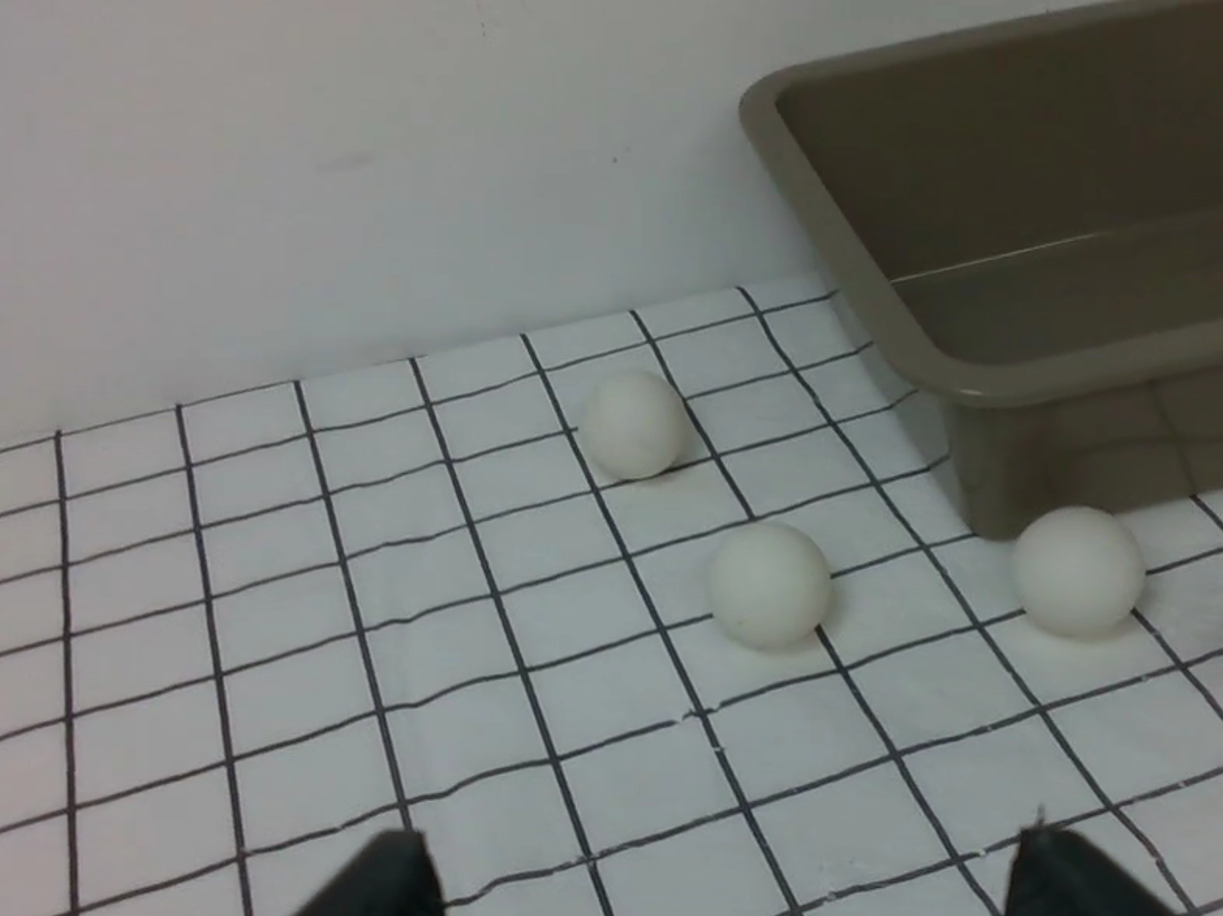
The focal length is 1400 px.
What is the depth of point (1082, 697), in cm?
43.5
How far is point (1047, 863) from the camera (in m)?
0.107
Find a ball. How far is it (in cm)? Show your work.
Location: (1075, 554)
Edges: (1013, 573), (1144, 573)
Apparent size = 1144 - 1013 = 131 px
Real size: about 3.9 cm
Distance from the camera = focal length * real size / apparent size = 1400 * 3.9 / 131 = 41.7 cm
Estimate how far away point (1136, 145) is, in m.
0.599
